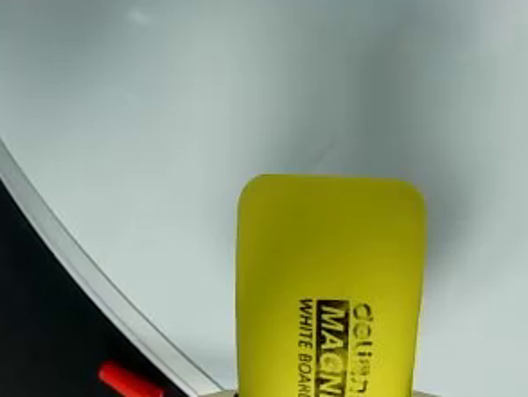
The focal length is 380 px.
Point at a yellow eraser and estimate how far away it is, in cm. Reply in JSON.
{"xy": [331, 247], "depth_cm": 8.7}
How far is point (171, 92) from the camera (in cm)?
17.4
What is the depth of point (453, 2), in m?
0.167
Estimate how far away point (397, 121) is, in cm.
17.1
